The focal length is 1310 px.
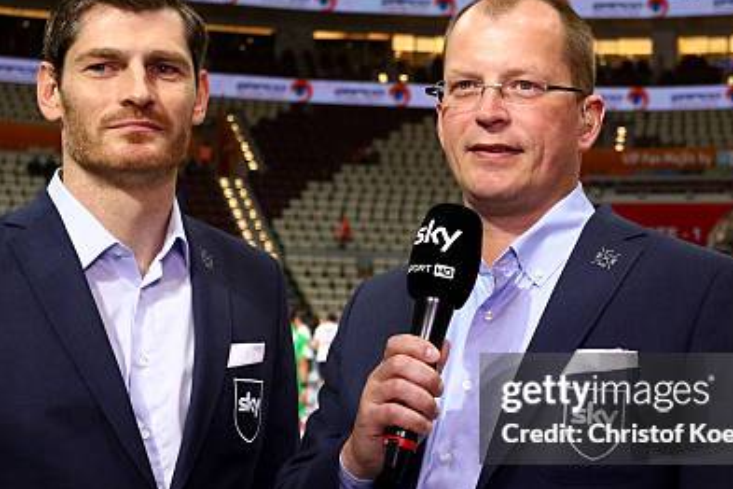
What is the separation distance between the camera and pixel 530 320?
2.55 m

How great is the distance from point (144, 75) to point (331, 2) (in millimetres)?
36271

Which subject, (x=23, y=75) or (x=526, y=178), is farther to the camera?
(x=23, y=75)

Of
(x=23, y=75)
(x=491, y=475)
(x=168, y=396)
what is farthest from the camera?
(x=23, y=75)

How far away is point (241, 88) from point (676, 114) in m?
13.5

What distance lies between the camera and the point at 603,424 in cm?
237

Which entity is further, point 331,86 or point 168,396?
point 331,86

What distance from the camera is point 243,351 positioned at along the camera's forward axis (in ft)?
9.66

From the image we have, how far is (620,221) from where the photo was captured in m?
2.65

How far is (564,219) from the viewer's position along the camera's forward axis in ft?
8.54

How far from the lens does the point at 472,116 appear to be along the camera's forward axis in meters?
2.57

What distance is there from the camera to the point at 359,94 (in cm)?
3811

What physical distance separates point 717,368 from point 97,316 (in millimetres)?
1254

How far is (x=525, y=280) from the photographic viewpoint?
2575 mm

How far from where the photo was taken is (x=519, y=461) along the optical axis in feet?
7.81

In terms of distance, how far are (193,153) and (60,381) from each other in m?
34.8

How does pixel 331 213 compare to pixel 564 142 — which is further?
pixel 331 213

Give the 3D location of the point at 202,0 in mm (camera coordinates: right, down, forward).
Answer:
(-4714, -6989, 38002)

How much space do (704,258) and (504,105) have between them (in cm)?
48

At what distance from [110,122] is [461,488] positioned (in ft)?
3.46

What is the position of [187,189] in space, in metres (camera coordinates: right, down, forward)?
(-4.66, -1.43, 34.28)

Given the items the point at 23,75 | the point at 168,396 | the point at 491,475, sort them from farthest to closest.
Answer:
the point at 23,75 > the point at 168,396 > the point at 491,475

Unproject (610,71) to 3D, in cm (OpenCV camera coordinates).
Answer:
(718, -507, 3873)
